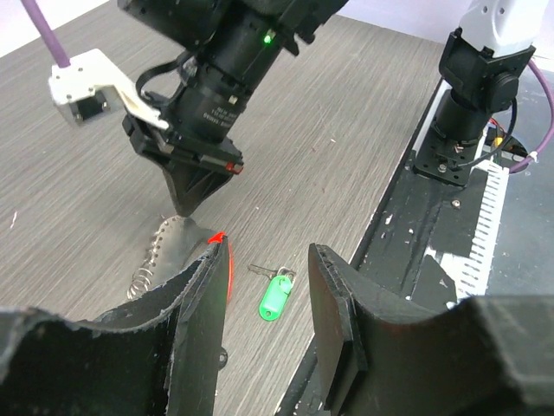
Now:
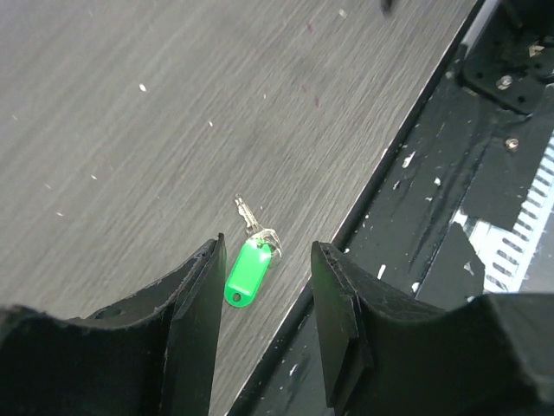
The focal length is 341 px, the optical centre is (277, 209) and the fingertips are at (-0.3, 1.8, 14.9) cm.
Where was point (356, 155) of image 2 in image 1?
[353, 219]
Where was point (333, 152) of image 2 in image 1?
[338, 219]
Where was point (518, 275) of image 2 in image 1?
[480, 286]
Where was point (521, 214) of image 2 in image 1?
[473, 246]
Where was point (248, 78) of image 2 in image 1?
[278, 180]
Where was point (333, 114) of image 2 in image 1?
[335, 196]
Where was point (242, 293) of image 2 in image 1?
[272, 310]
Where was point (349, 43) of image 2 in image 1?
[339, 156]
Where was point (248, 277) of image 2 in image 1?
[276, 299]
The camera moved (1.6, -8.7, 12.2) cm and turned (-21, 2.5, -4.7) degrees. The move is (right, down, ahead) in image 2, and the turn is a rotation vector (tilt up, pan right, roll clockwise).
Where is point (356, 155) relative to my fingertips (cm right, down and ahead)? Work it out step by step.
In image 1: (353, 219)
Lens distortion: small
With the camera's turn undone = (353, 219) rotated by (21, -2.5, 4.7) degrees = (345, 96)
Parallax in y = 96 - 155 = -59 px
Pixels from centre = 96 - 209 = -113 px
Depth = (focal length * move down - pixels from centre * move ahead) / parallax = (341 * (-8.7) - (-113) * 12.2) / (-59) = (-2966.7 - (-1378.6)) / (-59) = -1588.1 / (-59) = 26.9 cm
Right of the camera = (x - centre x) * depth / focal length = (356 - 277) * 26.9 / 341 = 6.2 cm
Down from the camera = (y - centre y) * depth / focal length = (155 - 209) * 26.9 / 341 = -4.3 cm
From the fingertips = (right, down, depth) - fingertips = (6.2, -4.3, 26.9) - (-0.3, 1.8, 14.9) = (6.5, -6.1, 12.0) cm
Would the fingertips close on that exact spot? no
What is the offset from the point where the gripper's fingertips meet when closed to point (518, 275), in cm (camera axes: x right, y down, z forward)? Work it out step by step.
In image 1: (480, 286)
Lens distortion: small
With the camera's turn undone = (480, 286) rotated by (21, -2.5, 4.7) degrees = (455, 174)
Parallax in y = 174 - 275 = -101 px
Pixels from centre = 174 - 209 = -35 px
Depth = (focal length * move down - pixels from centre * move ahead) / parallax = (341 * (-8.7) - (-35) * 12.2) / (-101) = (-2966.7 - (-427)) / (-101) = -2539.7 / (-101) = 25.1 cm
Right of the camera: about 18.0 cm
Down from the camera: about 4.9 cm
From the fingertips = (right, down, depth) - fingertips = (18.0, 4.9, 25.1) - (-0.3, 1.8, 14.9) = (18.3, 3.1, 10.2) cm
Would the fingertips close on that exact spot? no
